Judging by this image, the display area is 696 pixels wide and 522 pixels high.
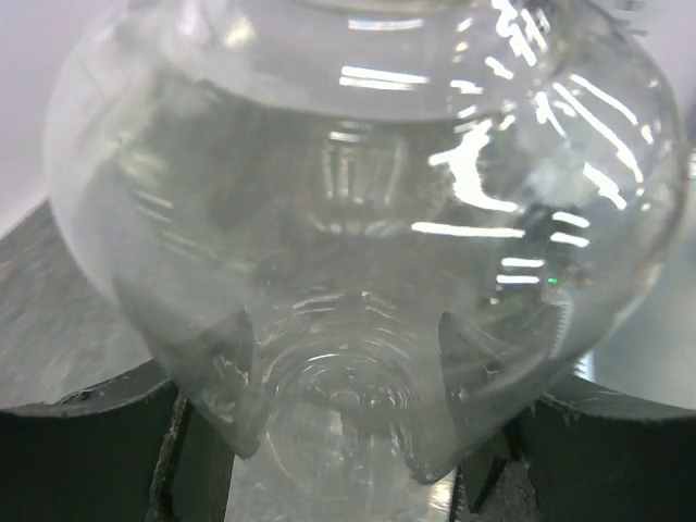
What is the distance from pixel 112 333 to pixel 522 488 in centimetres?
56.2

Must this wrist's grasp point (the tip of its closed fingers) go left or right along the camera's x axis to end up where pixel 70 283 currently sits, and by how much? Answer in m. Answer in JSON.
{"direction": "left", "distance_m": 0.388}

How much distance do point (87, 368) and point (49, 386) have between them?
4.2 cm

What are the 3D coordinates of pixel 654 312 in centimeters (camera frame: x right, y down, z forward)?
(38.5, 6.4, 54.2)

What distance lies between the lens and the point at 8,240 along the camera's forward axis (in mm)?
633

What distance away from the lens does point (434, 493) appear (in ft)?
1.348

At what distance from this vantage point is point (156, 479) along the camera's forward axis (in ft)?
0.232

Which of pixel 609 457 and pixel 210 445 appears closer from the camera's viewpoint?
pixel 609 457

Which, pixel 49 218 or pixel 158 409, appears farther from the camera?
pixel 49 218

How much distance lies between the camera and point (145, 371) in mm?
93

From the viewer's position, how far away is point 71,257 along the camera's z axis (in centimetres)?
61.0

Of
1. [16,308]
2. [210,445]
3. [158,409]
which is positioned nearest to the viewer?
[158,409]

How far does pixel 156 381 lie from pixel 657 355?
589 millimetres

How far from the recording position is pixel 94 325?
0.535 meters

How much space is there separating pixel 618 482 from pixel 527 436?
0.80 inches

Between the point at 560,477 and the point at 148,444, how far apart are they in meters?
0.065

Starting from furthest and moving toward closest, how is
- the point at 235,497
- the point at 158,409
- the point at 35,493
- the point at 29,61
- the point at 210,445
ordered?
the point at 29,61 > the point at 235,497 > the point at 210,445 > the point at 158,409 > the point at 35,493

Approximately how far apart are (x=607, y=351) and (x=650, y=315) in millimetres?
90

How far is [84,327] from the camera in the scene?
53.3cm

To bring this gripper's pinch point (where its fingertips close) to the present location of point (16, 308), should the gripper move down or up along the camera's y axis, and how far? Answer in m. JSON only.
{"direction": "down", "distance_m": 0.041}

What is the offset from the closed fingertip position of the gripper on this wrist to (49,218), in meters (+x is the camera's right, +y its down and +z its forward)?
(-0.478, -0.090, 0.515)

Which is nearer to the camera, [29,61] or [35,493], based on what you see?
[35,493]

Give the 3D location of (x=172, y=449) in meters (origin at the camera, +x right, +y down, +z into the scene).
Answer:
(-0.033, 0.034, 0.077)

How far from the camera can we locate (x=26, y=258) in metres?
0.610

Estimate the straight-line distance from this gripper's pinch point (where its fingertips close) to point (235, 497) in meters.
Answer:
0.352

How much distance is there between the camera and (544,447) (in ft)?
0.224

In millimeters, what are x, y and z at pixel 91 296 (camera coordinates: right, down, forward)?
(-350, 45, 565)
